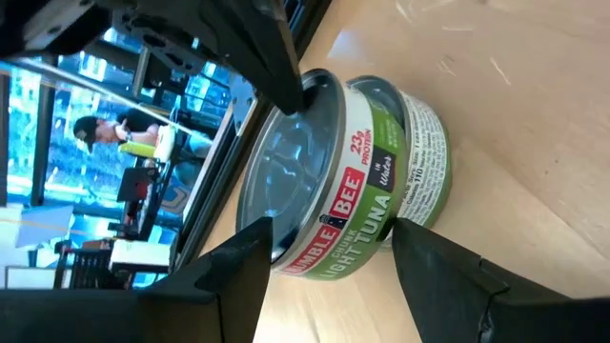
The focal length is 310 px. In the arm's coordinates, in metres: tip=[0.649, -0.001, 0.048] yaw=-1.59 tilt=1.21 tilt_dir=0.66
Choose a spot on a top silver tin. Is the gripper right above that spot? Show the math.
Top silver tin: at (333, 171)
Where the gripper would land: (336, 228)
Offset right in the image ≈ 0.014 m
Offset up in the image ≈ 0.013 m
Image right, in the arm's axes = (cos(yaw), sin(yaw)) = (cos(-1.59), sin(-1.59)) = (-0.019, -1.000)
Image up, in the arm's axes = (-sin(yaw), cos(yaw)) = (1.000, -0.019)
Move = offset right × image right + offset up × image up = 0.014 × (-0.019, -1.000) + 0.013 × (1.000, -0.019) = (0.013, -0.014) m
Goal = tip + move = (0.649, -0.001) + (0.013, -0.014) = (0.662, -0.015) m
Distance to move = √(0.013² + (-0.014)²) = 0.019 m
Lined up (within 0.02 m)? 0.019 < 0.02, so yes
